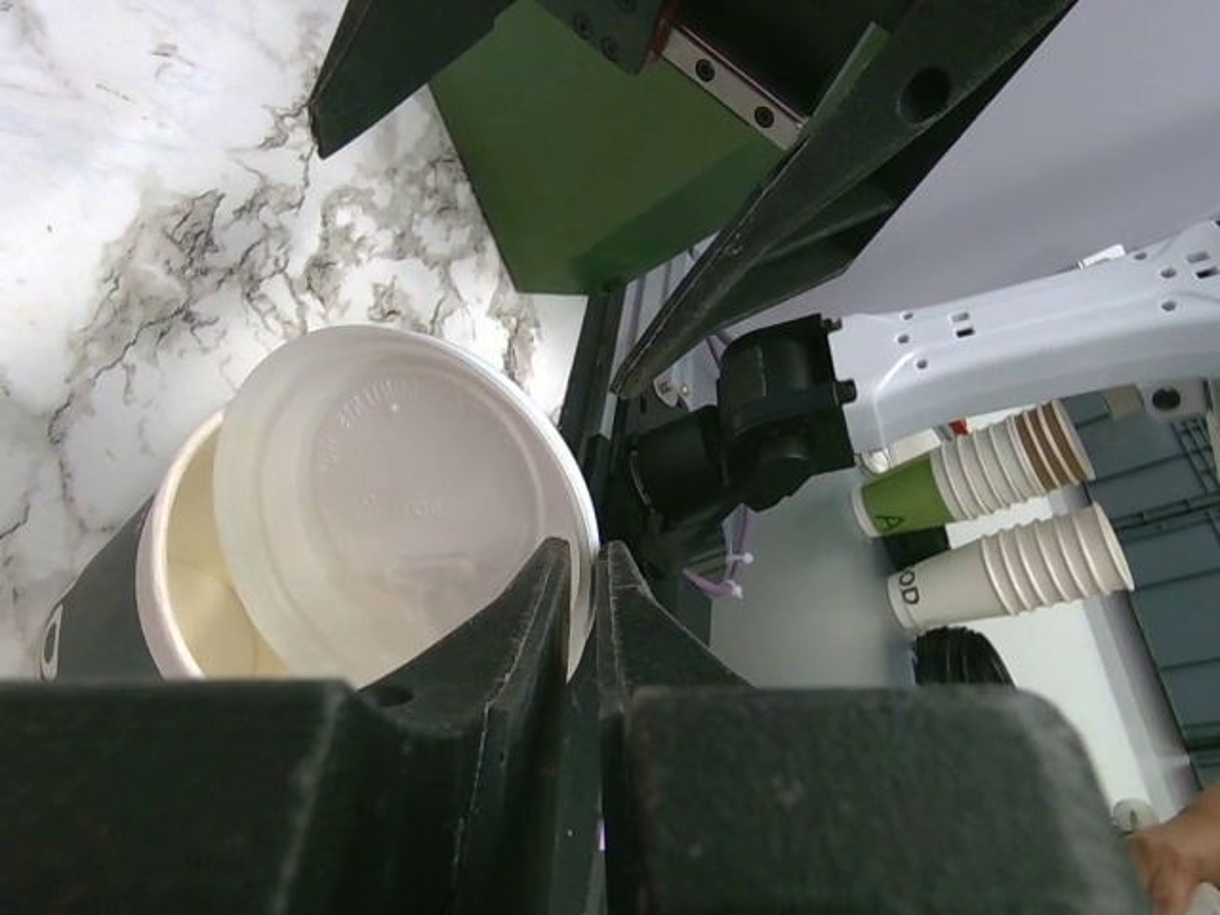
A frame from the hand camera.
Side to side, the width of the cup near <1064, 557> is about 7.8 cm.
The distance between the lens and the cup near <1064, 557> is 70.4 cm.
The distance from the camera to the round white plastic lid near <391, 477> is 16.5 cm.
